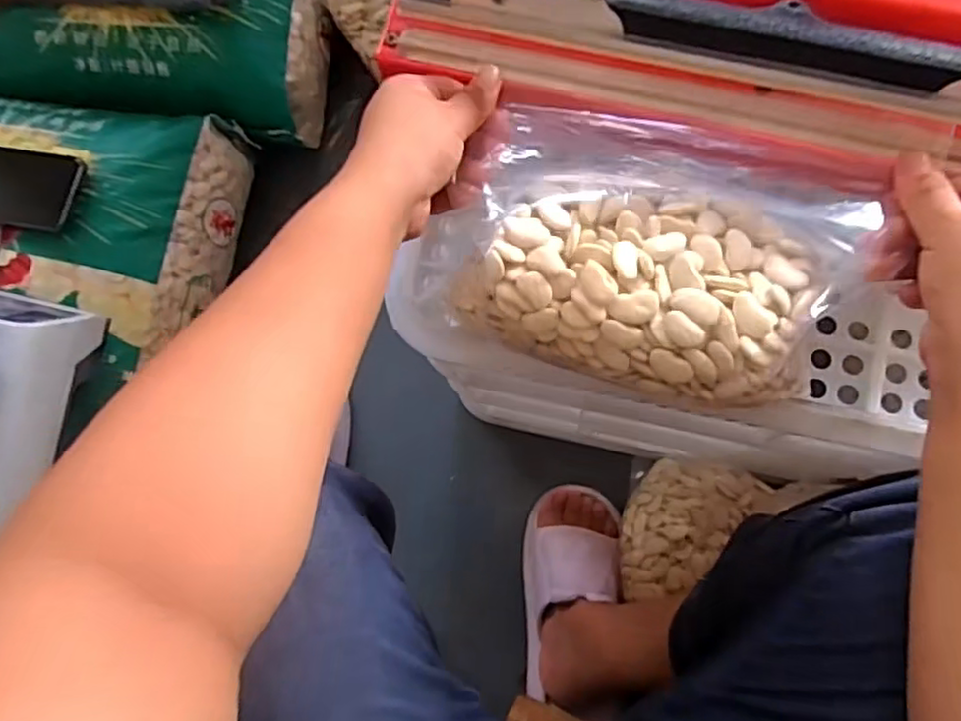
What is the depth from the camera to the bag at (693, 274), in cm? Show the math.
Edges: (469, 145), (907, 267)
True size across the view ≈ 24.5 cm
Apparent size = sqrt((907 - 469)^2 + (267 - 145)^2) = 455 px
Focal length ≈ 660 px
Distance = focal length * true size / apparent size = 660 * 24.5 / 455 = 35.5 cm
